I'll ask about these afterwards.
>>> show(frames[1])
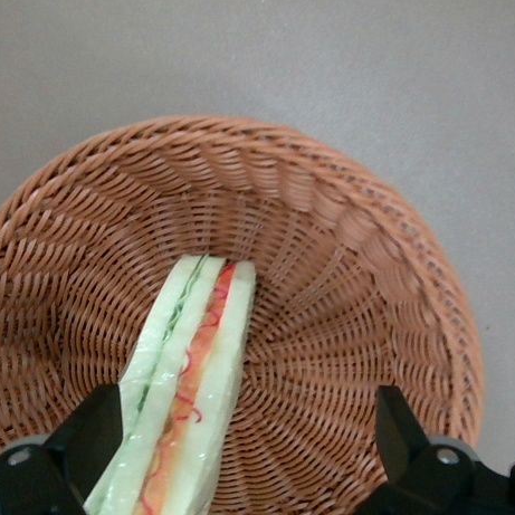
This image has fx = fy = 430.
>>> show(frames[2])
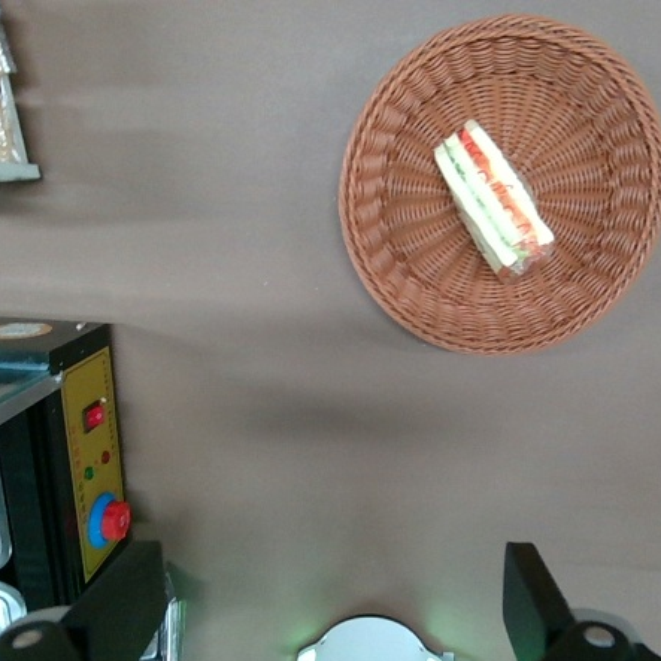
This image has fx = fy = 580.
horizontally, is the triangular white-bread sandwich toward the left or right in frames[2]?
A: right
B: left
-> A
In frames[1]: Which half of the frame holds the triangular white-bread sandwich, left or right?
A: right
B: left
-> B
